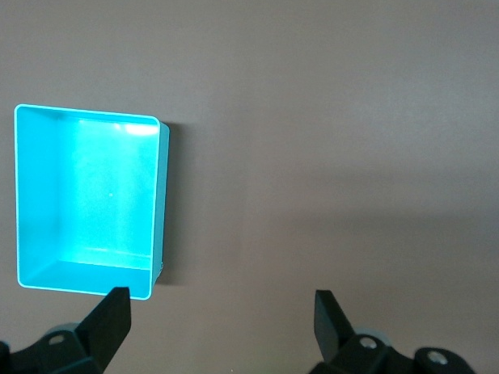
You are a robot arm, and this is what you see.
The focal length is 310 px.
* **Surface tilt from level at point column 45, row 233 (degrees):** 86 deg
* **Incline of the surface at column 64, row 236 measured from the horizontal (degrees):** 4 deg
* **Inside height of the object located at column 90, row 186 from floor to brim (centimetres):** 9.8 cm
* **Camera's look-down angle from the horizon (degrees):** 82 deg
